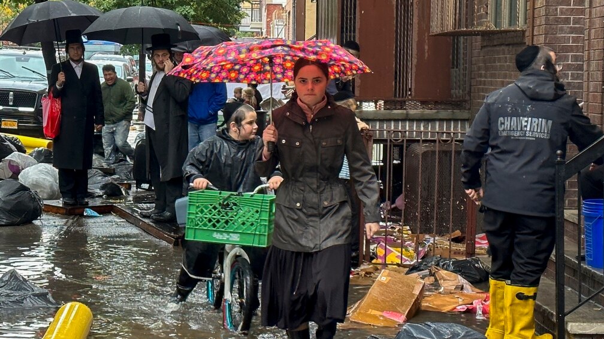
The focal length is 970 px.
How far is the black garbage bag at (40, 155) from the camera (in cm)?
1512.5
